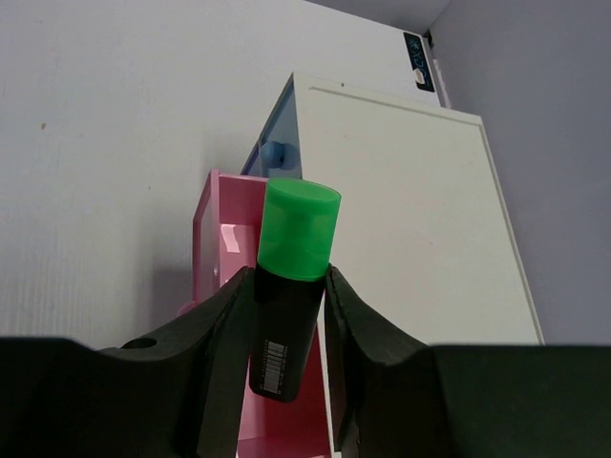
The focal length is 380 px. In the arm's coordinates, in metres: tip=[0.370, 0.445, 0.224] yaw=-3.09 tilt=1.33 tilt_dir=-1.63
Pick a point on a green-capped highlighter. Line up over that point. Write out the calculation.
Green-capped highlighter: at (299, 229)
Spot straight below the gripper: (289, 276)
Error right in the image ≈ -0.009 m, ignoring height (the point only appears right of the landing spot because of the viewpoint)
Error up in the image ≈ 0.007 m
Image right, in the arm's axes = (cos(yaw), sin(yaw)) = (cos(-3.09), sin(-3.09)) = (-0.999, -0.052)
Image up, in the arm's axes = (-sin(yaw), cos(yaw)) = (0.052, -0.999)
Move = error right × image right + error up × image up = -0.009 × (-0.999, -0.052) + 0.007 × (0.052, -0.999) = (0.009, -0.007) m
Target = tip + move = (0.370, 0.445) + (0.009, -0.007) = (0.379, 0.438) m
Distance to move = √(0.009² + (-0.007)²) = 0.011 m
Lined up to begin with (within 0.02 m)? 0.011 < 0.02, so yes
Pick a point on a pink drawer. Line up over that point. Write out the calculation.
Pink drawer: at (208, 239)
Spot straight below the gripper: (289, 276)
Error right in the image ≈ -0.024 m
Error up in the image ≈ 0.035 m
Image right, in the arm's axes = (cos(yaw), sin(yaw)) = (cos(-3.09), sin(-3.09)) = (-0.999, -0.052)
Image up, in the arm's axes = (-sin(yaw), cos(yaw)) = (0.052, -0.999)
Move = error right × image right + error up × image up = -0.024 × (-0.999, -0.052) + 0.035 × (0.052, -0.999) = (0.026, -0.034) m
Target = tip + move = (0.370, 0.445) + (0.026, -0.034) = (0.396, 0.411) m
Distance to move = √(0.026² + (-0.034)²) = 0.043 m
Lined up to begin with (within 0.02 m)? 0.043 ≥ 0.02, so no
